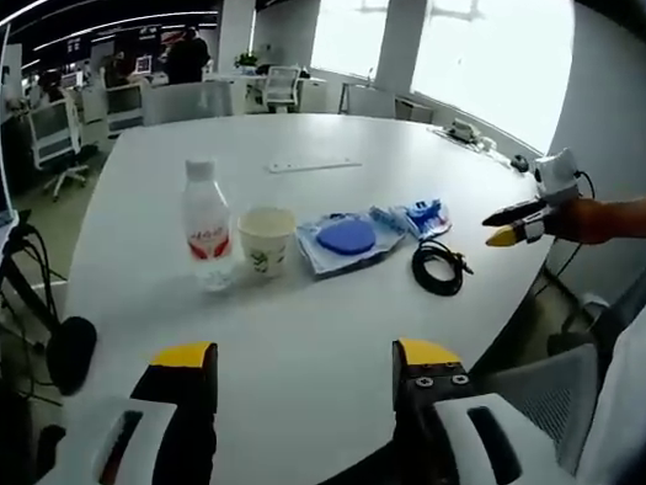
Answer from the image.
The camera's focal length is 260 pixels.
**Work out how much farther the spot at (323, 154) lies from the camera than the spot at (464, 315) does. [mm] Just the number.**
398

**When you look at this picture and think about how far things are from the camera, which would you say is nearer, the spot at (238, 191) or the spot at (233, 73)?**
spot at (238, 191)

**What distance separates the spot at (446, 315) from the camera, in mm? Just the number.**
347

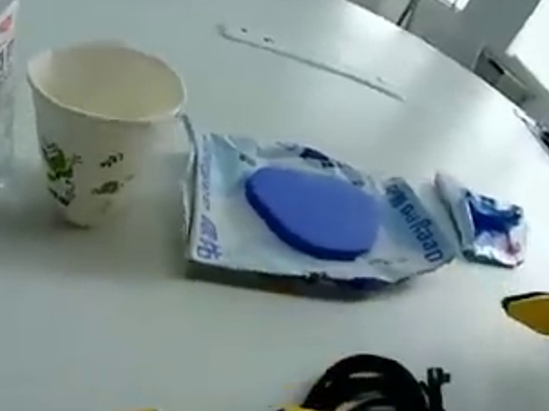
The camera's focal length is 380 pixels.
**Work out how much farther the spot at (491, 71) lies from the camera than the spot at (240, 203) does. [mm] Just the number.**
1788

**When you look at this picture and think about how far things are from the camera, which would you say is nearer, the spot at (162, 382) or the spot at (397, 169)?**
spot at (162, 382)

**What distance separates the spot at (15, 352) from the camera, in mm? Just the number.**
131

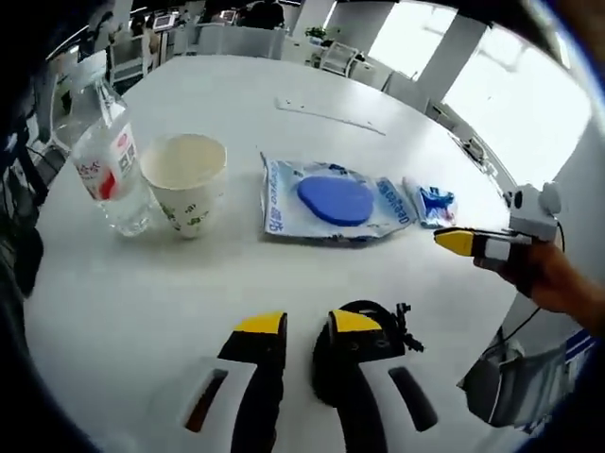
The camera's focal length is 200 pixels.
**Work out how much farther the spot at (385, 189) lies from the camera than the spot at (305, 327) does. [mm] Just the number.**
130

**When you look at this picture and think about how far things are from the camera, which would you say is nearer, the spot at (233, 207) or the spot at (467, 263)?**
spot at (233, 207)

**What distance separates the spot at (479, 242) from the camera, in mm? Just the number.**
161

